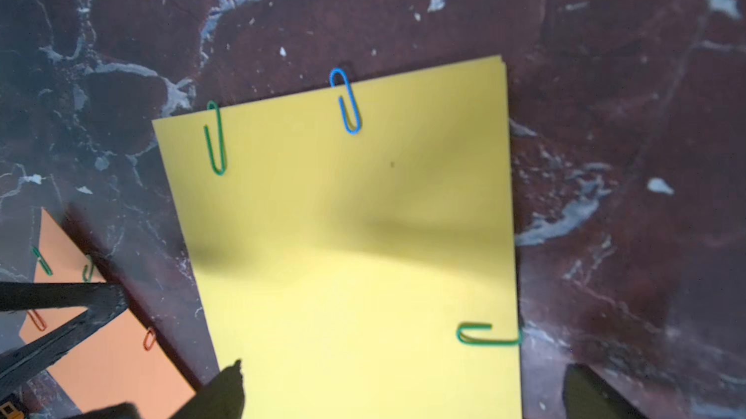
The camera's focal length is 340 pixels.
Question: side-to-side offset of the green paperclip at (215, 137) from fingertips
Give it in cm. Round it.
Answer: left 8 centimetres

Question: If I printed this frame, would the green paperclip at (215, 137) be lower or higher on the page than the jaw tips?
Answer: higher

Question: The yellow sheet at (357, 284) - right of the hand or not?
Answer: nope

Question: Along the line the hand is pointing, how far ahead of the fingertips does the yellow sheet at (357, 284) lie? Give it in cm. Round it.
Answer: approximately 4 centimetres

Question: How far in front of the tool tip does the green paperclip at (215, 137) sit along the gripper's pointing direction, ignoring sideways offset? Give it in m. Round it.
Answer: approximately 0.07 metres

